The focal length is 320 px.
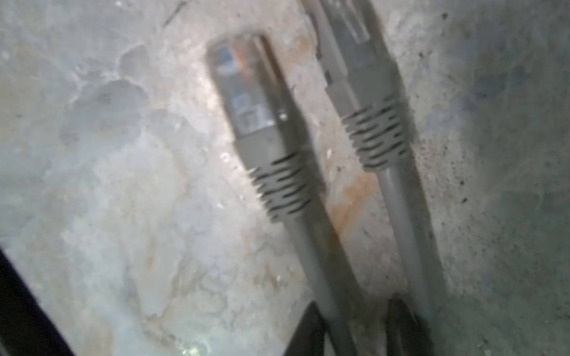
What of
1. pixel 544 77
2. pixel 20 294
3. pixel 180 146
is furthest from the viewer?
pixel 20 294

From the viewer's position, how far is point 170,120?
0.306 feet

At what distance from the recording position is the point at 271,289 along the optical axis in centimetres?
10.3

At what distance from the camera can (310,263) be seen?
0.303 feet

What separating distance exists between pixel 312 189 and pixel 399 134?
0.029m

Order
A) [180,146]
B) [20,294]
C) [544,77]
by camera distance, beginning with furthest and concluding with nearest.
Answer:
[20,294], [180,146], [544,77]

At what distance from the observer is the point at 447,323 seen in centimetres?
9.5

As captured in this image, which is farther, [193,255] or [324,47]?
[193,255]

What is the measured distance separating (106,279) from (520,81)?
0.128m

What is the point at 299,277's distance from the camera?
0.327ft

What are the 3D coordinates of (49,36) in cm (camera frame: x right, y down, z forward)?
(-5.8, -3.4, 9.3)

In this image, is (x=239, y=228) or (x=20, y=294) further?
(x=20, y=294)

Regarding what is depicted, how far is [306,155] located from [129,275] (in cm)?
6.4

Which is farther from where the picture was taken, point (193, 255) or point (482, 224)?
point (193, 255)

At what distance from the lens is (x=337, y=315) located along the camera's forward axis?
97 millimetres

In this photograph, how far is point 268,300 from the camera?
0.104 metres

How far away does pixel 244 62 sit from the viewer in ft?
0.270

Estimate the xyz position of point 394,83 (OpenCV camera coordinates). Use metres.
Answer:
(0.028, -0.023, 0.077)

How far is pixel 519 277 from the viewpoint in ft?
0.281

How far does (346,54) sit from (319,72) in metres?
0.013

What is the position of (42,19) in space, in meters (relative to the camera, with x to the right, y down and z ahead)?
(-0.060, -0.038, 0.092)

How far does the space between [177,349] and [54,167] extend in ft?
0.202

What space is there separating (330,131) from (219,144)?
3.0 cm
